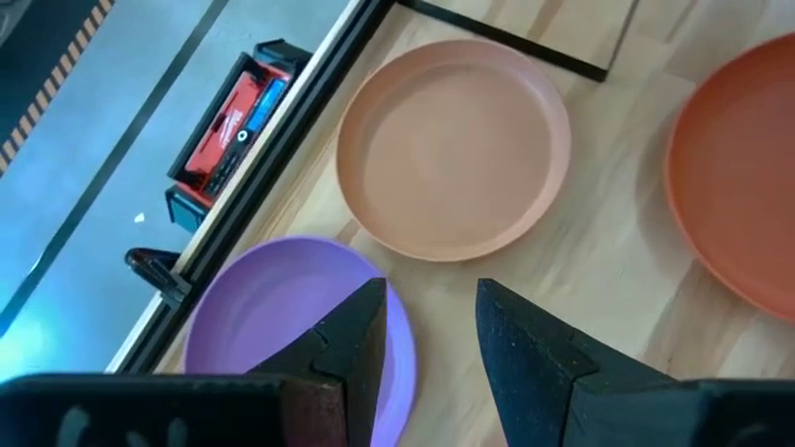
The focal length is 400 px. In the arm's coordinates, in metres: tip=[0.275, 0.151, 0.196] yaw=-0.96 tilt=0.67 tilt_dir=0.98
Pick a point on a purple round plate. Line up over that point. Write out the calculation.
Purple round plate: at (293, 277)
Spot straight below the gripper: (490, 322)
Offset right in the image ≈ -0.159 m
Offset up in the image ≈ 0.038 m
Image right, in the arm's axes = (cos(yaw), sin(yaw)) = (cos(-0.96), sin(-0.96)) = (0.574, -0.819)
Image up, in the arm's axes = (-sin(yaw), cos(yaw)) = (0.819, 0.574)
Move = offset right × image right + offset up × image up = -0.159 × (0.574, -0.819) + 0.038 × (0.819, 0.574) = (-0.060, 0.152) m
Target = tip + move = (0.275, 0.151) + (-0.060, 0.152) = (0.215, 0.303) m
Distance to move = √((-0.060)² + 0.152²) = 0.163 m
Already lined up (within 0.02 m)? 0.163 ≥ 0.02, so no
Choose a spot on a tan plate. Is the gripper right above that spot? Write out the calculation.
Tan plate: at (454, 150)
Spot straight below the gripper: (490, 322)
Offset right in the image ≈ -0.020 m
Offset up in the image ≈ 0.140 m
Image right, in the arm's axes = (cos(yaw), sin(yaw)) = (cos(-0.96), sin(-0.96)) = (0.574, -0.819)
Image up, in the arm's axes = (-sin(yaw), cos(yaw)) = (0.819, 0.574)
Move = offset right × image right + offset up × image up = -0.020 × (0.574, -0.819) + 0.140 × (0.819, 0.574) = (0.103, 0.097) m
Target = tip + move = (0.275, 0.151) + (0.103, 0.097) = (0.378, 0.248) m
Distance to move = √(0.103² + 0.097²) = 0.141 m
Lined up (within 0.02 m)? 0.141 ≥ 0.02, so no
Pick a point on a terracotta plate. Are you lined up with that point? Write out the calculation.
Terracotta plate: at (729, 163)
Spot straight below the gripper: (490, 322)
Offset right in the image ≈ 0.170 m
Offset up in the image ≈ 0.103 m
Image right, in the arm's axes = (cos(yaw), sin(yaw)) = (cos(-0.96), sin(-0.96)) = (0.574, -0.819)
Image up, in the arm's axes = (-sin(yaw), cos(yaw)) = (0.819, 0.574)
Move = offset right × image right + offset up × image up = 0.170 × (0.574, -0.819) + 0.103 × (0.819, 0.574) = (0.182, -0.080) m
Target = tip + move = (0.275, 0.151) + (0.182, -0.080) = (0.457, 0.071) m
Distance to move = √(0.182² + (-0.080)²) = 0.199 m
Lined up (within 0.02 m)? 0.199 ≥ 0.02, so no
